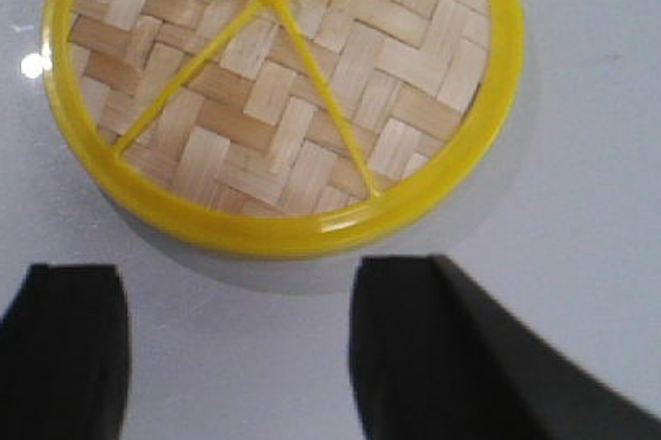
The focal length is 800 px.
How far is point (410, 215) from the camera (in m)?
0.337
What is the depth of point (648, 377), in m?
0.319
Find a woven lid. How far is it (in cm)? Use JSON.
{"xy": [283, 18], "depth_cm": 35.3}
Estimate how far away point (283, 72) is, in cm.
34.8
